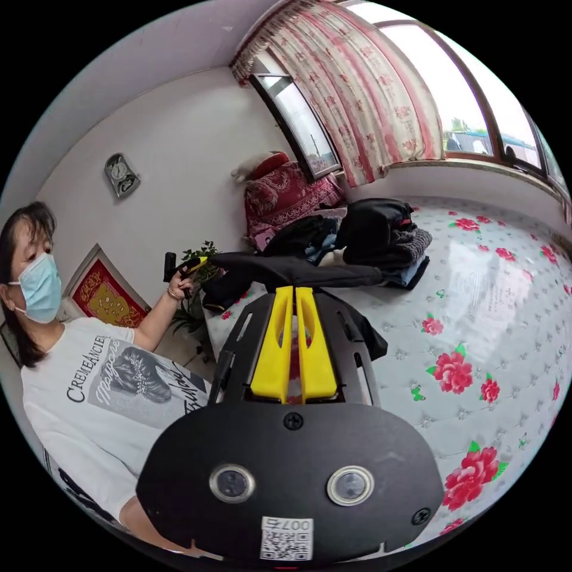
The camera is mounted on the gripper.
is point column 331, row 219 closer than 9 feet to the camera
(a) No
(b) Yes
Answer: (b)
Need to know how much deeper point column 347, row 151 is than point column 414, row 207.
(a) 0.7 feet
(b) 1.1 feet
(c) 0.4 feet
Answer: (b)
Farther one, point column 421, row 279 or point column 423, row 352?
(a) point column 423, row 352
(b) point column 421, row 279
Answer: (b)
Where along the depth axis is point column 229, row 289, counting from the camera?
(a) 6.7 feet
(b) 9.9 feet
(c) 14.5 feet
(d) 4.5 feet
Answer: (d)
